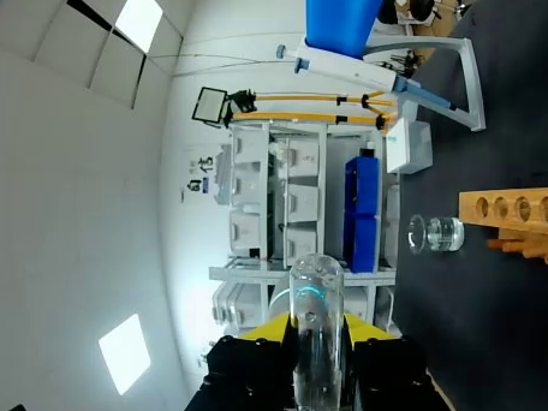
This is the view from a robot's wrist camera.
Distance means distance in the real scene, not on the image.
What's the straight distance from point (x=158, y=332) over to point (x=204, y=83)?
272.4 cm
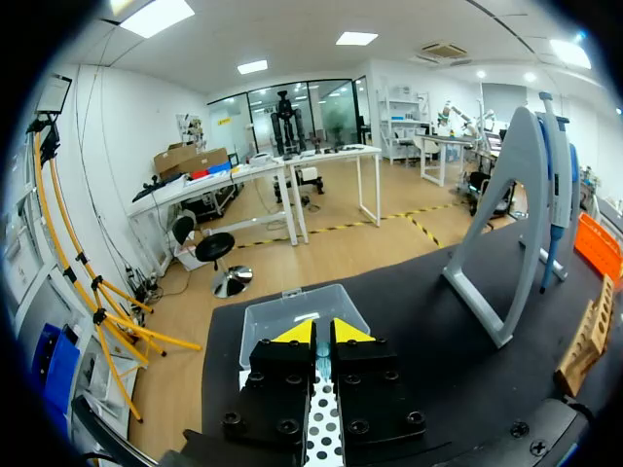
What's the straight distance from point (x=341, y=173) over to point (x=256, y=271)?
272.3 cm
